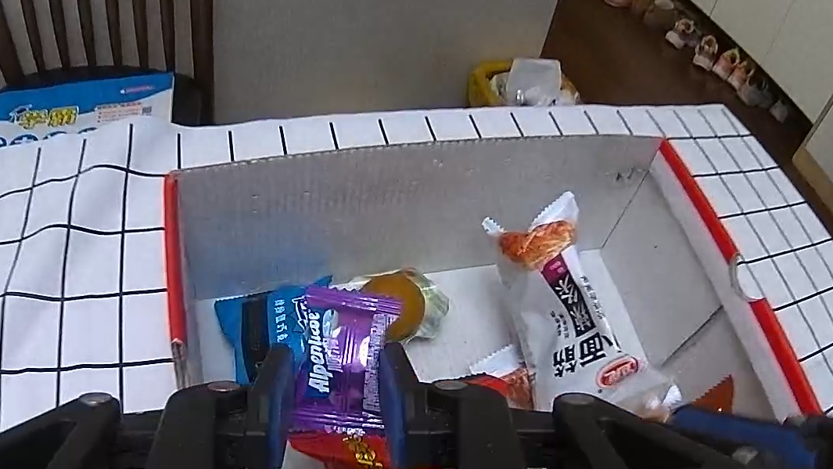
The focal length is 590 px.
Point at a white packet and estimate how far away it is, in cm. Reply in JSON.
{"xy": [569, 344], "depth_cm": 25.3}
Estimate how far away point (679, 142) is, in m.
0.467
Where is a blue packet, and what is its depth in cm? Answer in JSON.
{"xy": [256, 323], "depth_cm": 29.2}
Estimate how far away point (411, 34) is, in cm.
118.1
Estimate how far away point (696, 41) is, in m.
2.026
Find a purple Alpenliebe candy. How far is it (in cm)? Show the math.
Location: (343, 323)
Opposite edges: (343, 428), (351, 291)
Size in the image = √((351 - 343)² + (428 - 291)²) = 137 px
Physical size ≈ 3.7 cm
Distance from the camera = focal length · physical size / size in the image = 590 · 3.7 / 137 = 15.9 cm
